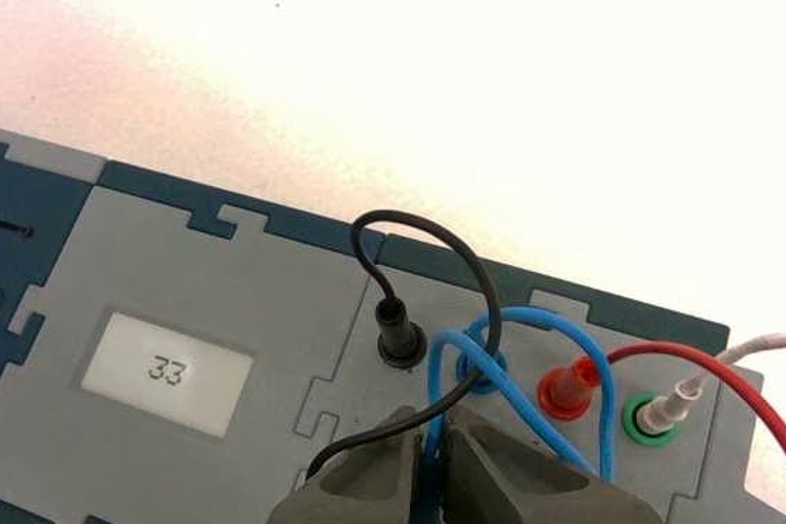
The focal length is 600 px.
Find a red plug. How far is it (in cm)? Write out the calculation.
Position in the image: (571, 383)
Edge pixels: (560, 366), (579, 416)
Span in pixels = √((579 − 560)² + (416 − 366)²) = 53 px
Physical span ≈ 1.4 cm
Depth = focal length × physical span / span in pixels = 600 × 1.4 / 53 = 15.8 cm
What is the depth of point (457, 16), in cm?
31.0
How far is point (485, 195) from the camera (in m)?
0.280
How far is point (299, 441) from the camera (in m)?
0.169
